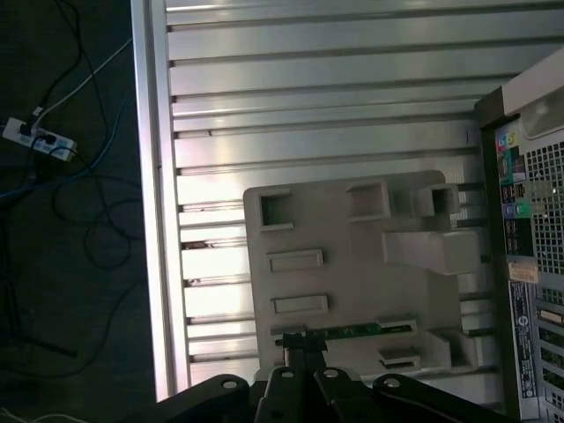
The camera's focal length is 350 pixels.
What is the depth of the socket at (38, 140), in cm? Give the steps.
True size ≈ 7.3 cm
Opposite edges: (35, 150), (43, 129)
Size in the image = √((43 - 35)² + (150 - 129)²) = 22 px
Depth = focal length · true size / size in the image = 350 · 7.3 / 22 = 116.1 cm
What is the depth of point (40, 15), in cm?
119.4
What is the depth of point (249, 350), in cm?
36.7
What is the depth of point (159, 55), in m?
0.375
